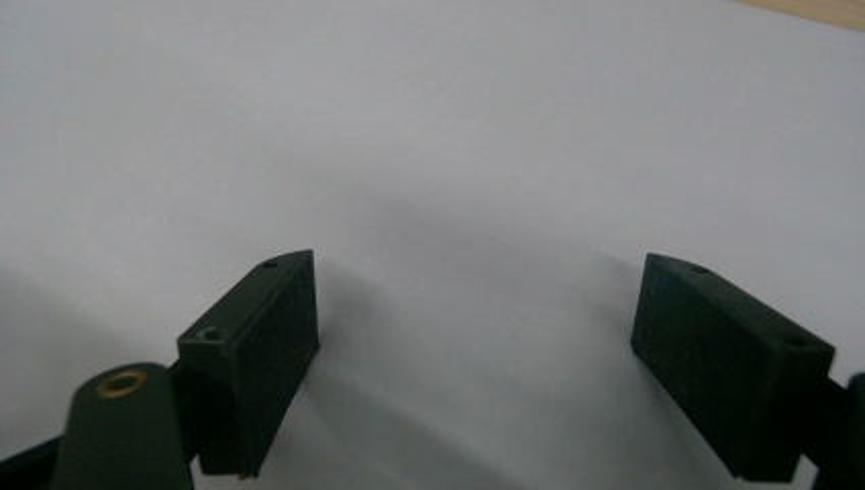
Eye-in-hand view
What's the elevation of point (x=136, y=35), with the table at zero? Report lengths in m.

0.00

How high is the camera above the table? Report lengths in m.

0.10

